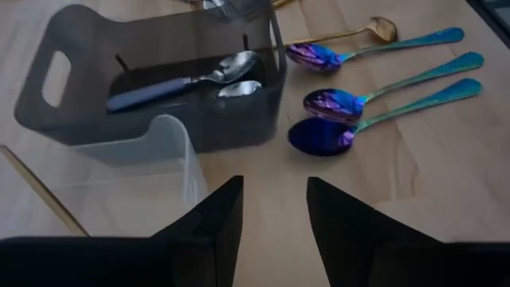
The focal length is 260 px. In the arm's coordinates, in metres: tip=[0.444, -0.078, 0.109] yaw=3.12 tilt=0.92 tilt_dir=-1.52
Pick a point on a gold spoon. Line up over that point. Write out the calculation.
Gold spoon: pixel (382, 29)
Where the gripper would land: (283, 244)
Offset right in the image ~ 0.124 m
Offset up in the image ~ 0.219 m
Image right, in the arm's axes = (cos(yaw), sin(yaw)) = (cos(3.12), sin(3.12)) = (-1.000, 0.022)
Image up, in the arm's axes = (-sin(yaw), cos(yaw)) = (-0.022, -1.000)
Move = offset right * image right + offset up * image up = 0.124 * (-1.000, 0.022) + 0.219 * (-0.022, -1.000) = (-0.129, -0.216) m
New position = tip + move = (0.444, -0.078) + (-0.129, -0.216) = (0.315, -0.294) m
Distance to move = sqrt((-0.129)**2 + (-0.216)**2) = 0.252 m
Lined up before moving (within 0.02 m)? 0.252 >= 0.02, so no
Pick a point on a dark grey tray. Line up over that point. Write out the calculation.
Dark grey tray: pixel (80, 48)
Where the gripper would land: (283, 244)
Offset right in the image ~ -0.186 m
Offset up in the image ~ 0.171 m
Image right, in the arm's axes = (cos(yaw), sin(yaw)) = (cos(3.12), sin(3.12)) = (-1.000, 0.022)
Image up, in the arm's axes = (-sin(yaw), cos(yaw)) = (-0.022, -1.000)
Move = offset right * image right + offset up * image up = -0.186 * (-1.000, 0.022) + 0.171 * (-0.022, -1.000) = (0.182, -0.175) m
New position = tip + move = (0.444, -0.078) + (0.182, -0.175) = (0.626, -0.253) m
Distance to move = sqrt(0.182**2 + (-0.175)**2) = 0.252 m
Lined up before moving (within 0.02 m)? 0.252 >= 0.02, so no
